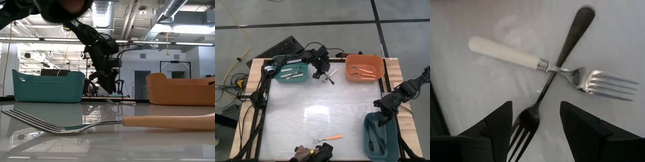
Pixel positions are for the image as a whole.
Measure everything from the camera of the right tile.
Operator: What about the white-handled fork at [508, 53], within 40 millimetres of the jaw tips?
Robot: No.
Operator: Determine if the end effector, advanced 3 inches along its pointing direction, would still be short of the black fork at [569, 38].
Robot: No.
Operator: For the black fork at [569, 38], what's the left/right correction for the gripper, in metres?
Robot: Estimate: 0.035 metres to the right.
